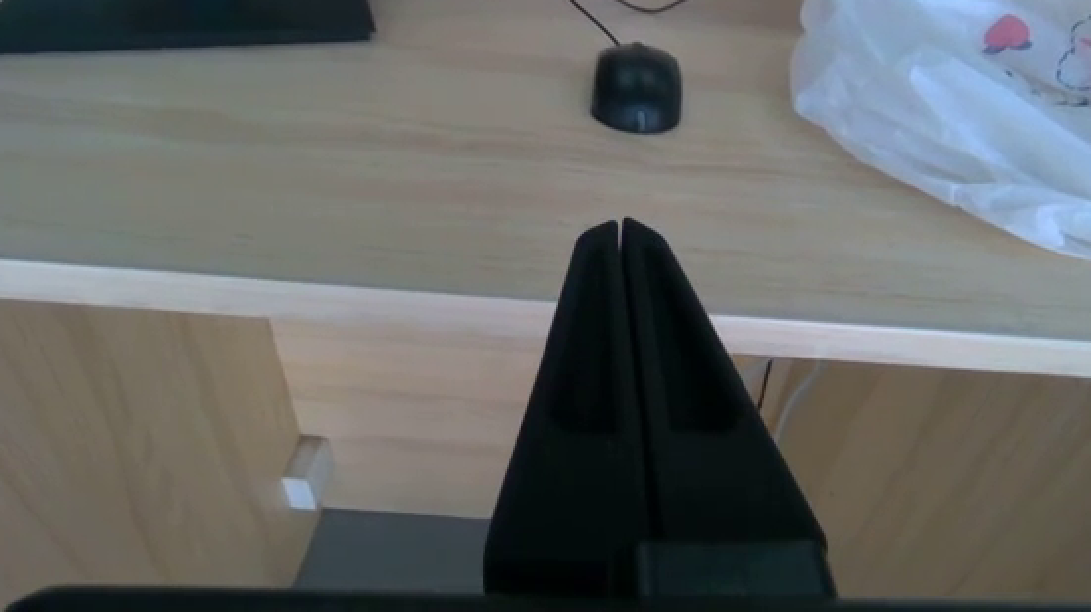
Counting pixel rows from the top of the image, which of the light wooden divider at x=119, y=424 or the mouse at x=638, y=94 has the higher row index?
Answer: The light wooden divider.
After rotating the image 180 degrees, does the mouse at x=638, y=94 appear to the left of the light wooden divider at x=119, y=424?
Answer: Yes.
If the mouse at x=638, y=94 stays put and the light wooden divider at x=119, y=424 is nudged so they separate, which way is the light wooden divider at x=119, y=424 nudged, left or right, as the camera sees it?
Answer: Left.
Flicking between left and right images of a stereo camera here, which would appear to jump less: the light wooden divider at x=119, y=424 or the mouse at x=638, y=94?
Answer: The light wooden divider.
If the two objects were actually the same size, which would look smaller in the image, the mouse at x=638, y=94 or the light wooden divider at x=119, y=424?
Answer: The light wooden divider.
